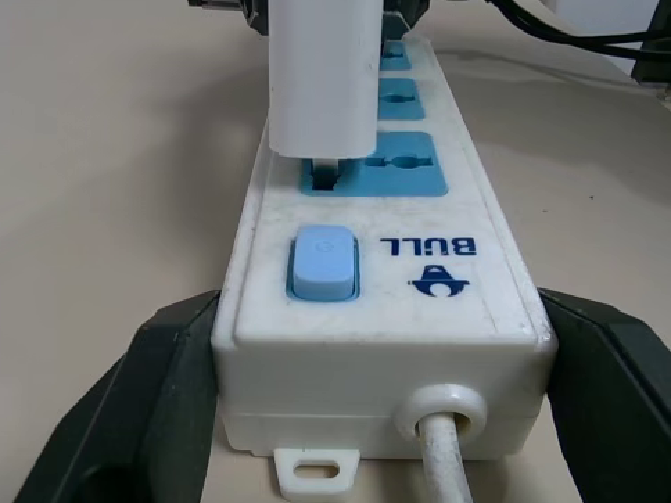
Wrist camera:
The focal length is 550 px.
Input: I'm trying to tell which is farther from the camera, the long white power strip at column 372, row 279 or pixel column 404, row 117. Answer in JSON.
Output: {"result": "pixel column 404, row 117"}
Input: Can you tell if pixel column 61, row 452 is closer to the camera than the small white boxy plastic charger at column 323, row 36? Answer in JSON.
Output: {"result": true}
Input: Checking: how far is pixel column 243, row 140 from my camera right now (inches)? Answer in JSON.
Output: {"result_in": 8.4}
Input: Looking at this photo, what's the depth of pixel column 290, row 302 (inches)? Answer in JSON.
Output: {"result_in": 3.6}
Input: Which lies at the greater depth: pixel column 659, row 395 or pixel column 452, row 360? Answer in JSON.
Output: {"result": "pixel column 452, row 360"}
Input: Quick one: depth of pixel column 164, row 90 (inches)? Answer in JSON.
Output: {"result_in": 9.8}
